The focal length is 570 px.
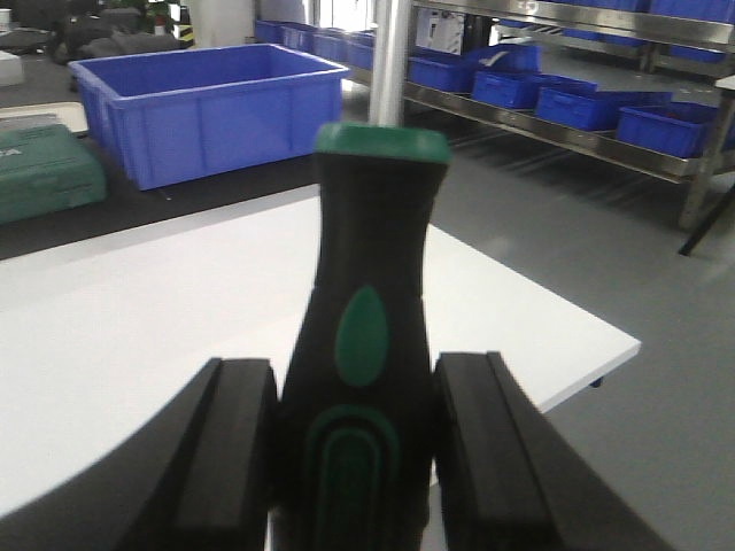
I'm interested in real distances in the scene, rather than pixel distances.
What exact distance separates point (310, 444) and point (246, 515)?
0.03 meters

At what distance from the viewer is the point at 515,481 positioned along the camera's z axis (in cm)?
7.4

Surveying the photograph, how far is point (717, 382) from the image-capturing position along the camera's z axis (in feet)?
5.72

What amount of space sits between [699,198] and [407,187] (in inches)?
112.94

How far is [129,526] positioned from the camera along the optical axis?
0.203ft

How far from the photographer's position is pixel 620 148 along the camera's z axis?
2.60 m

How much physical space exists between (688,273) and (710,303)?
212 mm

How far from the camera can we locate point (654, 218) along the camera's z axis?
274.0 centimetres

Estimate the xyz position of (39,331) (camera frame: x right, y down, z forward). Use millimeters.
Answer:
(-404, 102, 735)

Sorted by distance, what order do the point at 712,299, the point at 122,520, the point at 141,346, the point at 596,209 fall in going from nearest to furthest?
the point at 122,520, the point at 141,346, the point at 712,299, the point at 596,209

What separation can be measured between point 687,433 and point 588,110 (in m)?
1.66

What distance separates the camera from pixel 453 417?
0.291 ft

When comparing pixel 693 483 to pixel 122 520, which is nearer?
pixel 122 520

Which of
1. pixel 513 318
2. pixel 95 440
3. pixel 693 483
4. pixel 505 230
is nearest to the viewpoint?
pixel 95 440

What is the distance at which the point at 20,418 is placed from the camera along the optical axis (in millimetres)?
607

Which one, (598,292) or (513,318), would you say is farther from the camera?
(598,292)

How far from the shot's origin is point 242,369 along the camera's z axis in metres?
0.10

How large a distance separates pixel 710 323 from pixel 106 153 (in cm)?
200.0

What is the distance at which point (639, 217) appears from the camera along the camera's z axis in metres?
2.75

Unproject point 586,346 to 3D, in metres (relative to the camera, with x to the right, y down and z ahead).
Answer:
(0.298, 0.121, 0.733)

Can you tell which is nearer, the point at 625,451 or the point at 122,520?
the point at 122,520

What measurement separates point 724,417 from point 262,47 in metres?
1.61

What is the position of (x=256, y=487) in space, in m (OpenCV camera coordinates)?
(-0.014, 0.034, 0.082)
